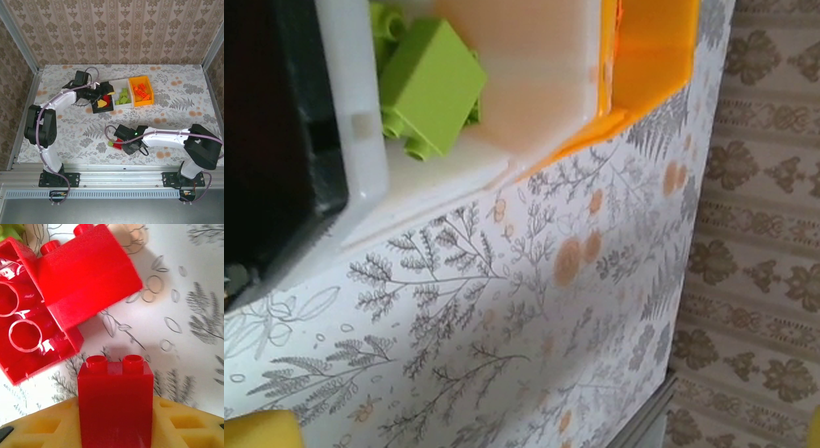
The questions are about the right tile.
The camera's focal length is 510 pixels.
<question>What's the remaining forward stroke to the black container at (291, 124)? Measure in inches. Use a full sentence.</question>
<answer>The approach-axis offset between the TCP and the black container at (291, 124) is 1.4 in.</answer>
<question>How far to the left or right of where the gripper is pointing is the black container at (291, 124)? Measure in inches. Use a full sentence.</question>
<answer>The left/right gap between the gripper fingers and the black container at (291, 124) measures 2.1 in left.</answer>
